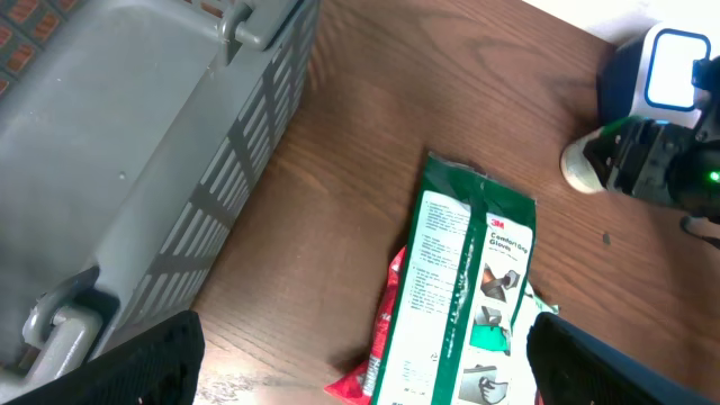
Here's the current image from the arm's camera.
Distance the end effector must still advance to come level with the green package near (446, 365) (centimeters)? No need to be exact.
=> approx. 16 cm
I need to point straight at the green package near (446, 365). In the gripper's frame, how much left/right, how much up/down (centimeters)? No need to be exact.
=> right by 8 cm, down by 21 cm
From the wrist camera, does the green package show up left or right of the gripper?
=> right
